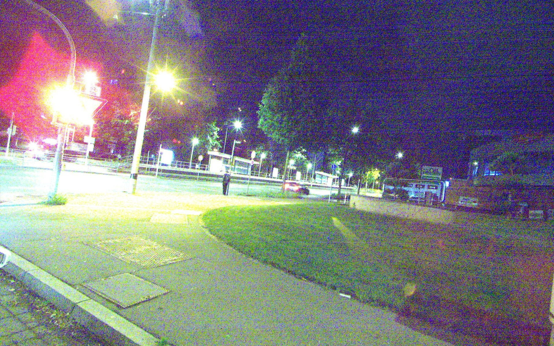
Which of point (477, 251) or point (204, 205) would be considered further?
point (204, 205)

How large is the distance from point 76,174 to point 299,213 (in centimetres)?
1960

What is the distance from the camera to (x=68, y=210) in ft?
24.7

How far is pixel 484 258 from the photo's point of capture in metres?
5.12

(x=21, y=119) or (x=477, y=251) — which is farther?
(x=21, y=119)

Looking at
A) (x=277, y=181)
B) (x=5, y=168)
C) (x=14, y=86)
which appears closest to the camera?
(x=5, y=168)

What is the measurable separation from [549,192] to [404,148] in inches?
971

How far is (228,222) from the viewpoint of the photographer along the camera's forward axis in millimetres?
7632

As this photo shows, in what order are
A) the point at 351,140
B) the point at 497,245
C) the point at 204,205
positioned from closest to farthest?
the point at 497,245, the point at 204,205, the point at 351,140

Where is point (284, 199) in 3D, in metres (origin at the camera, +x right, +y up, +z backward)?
(0.45, -1.35, -21.29)

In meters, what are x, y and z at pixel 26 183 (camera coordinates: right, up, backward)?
(-11.54, -0.12, -13.07)

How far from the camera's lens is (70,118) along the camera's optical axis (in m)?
8.50

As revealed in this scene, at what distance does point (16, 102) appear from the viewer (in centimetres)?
4102

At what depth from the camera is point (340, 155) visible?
37529 millimetres

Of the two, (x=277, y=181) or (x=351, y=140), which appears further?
(x=277, y=181)

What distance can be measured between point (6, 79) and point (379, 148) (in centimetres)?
5525

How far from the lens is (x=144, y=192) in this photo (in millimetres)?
15313

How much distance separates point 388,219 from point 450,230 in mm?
1312

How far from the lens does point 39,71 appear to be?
42.1 metres

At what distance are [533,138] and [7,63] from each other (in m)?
75.6

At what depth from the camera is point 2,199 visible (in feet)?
28.1

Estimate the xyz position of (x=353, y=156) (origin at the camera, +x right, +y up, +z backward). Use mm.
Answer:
(9728, 3029, -37002)

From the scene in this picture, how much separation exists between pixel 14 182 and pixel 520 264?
58.6 ft
